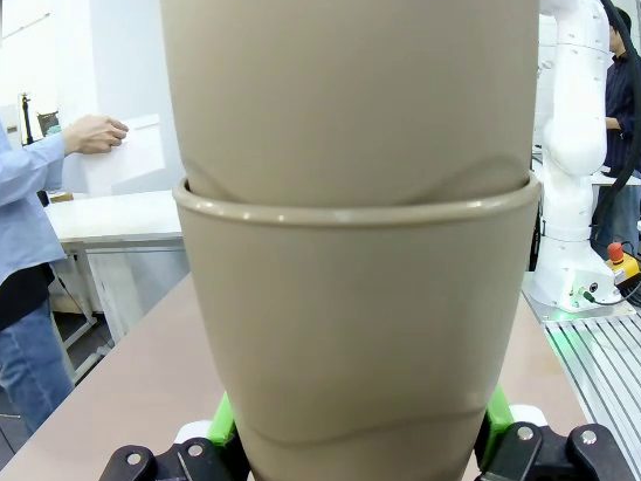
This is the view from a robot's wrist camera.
Taking depth into account, the point at (x=450, y=368) and the point at (x=118, y=26) are two hundred thirty-two centimetres apart.
The distance from the point at (x=84, y=341) to the point at (x=117, y=228) is one hundred fifty centimetres.
The point at (x=118, y=26) has a depth from the camera of one hundred eighty-one centimetres.
